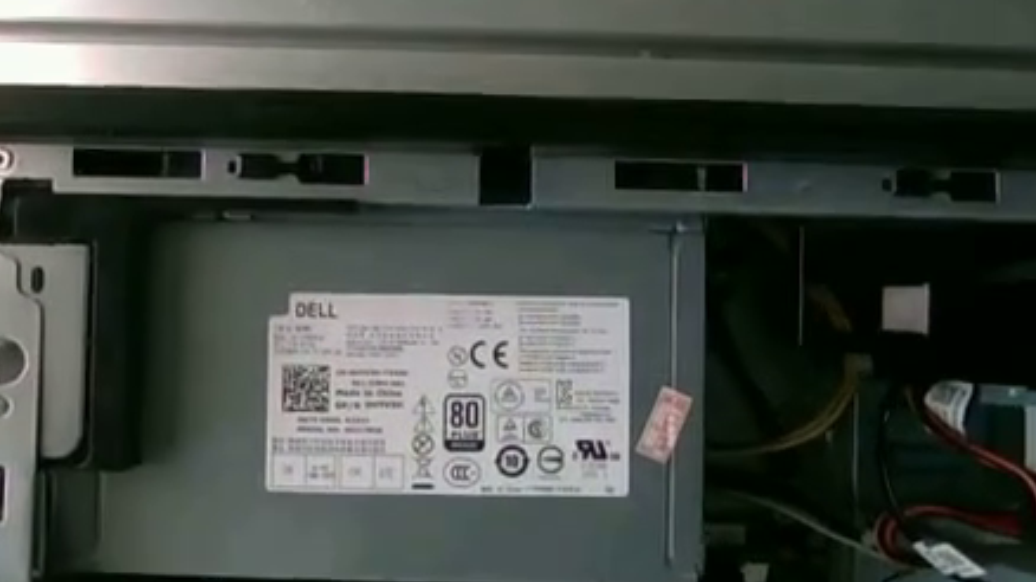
the grey power-supply box span: 119 millimetres.
the grey power-supply box - width: 79 millimetres.
the grey power-supply box camera range: 202 millimetres.
